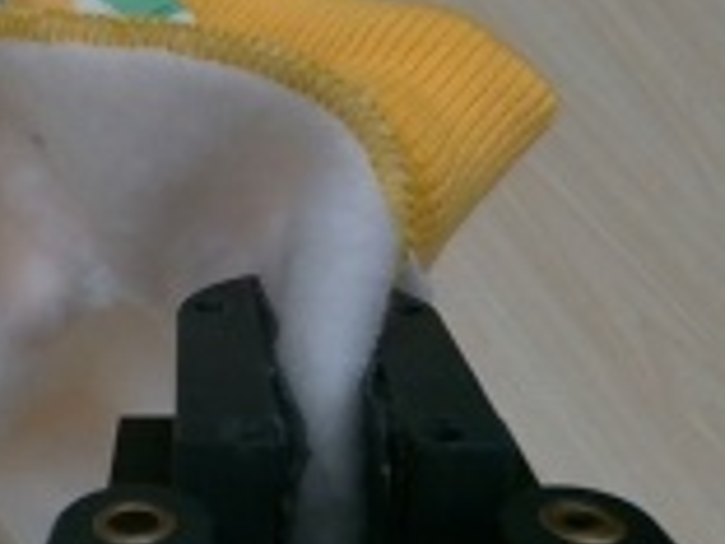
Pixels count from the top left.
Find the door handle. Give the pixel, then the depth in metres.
The camera can't see the door handle from here.

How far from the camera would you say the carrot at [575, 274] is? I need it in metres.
I can't spot any carrot.

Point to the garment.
[113, 211]

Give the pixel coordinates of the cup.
I can't spot any cup.

